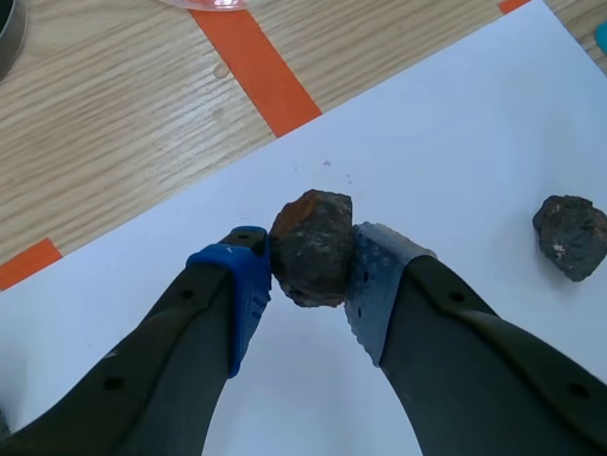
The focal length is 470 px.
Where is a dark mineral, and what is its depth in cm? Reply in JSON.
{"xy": [571, 237], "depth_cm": 15.3}
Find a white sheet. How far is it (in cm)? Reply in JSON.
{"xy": [452, 108], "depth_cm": 17.8}
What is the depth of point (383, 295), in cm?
11.9
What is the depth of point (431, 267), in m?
0.108
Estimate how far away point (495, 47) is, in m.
0.189
